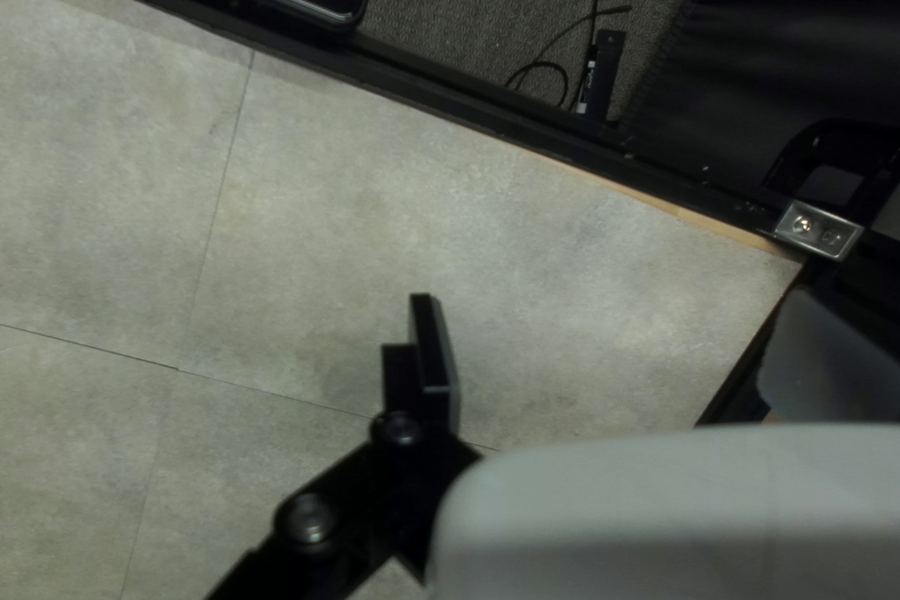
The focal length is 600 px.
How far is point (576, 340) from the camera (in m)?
0.330
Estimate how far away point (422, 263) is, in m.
0.304
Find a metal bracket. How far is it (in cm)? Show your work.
Location: (811, 228)
Endpoints: (810, 250), (826, 211)
Size in pixels = √((826 − 810)² + (250 − 211)²) = 42 px
Physical size ≈ 2.1 cm
Depth = focal length × physical size ÷ size in pixels = 600 × 2.1 ÷ 42 = 30.0 cm
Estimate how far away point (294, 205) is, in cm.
28.7
